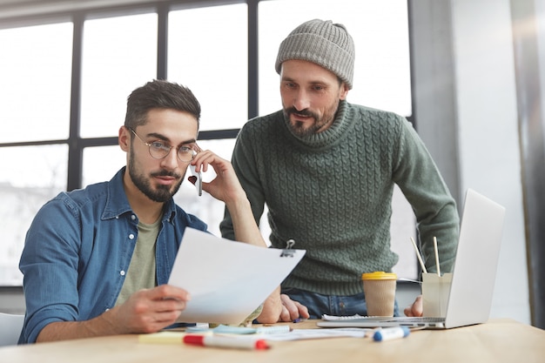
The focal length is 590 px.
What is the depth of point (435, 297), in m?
1.406
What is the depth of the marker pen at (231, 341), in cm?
81.4
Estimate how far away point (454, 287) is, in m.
1.235
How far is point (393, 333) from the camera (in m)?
0.985
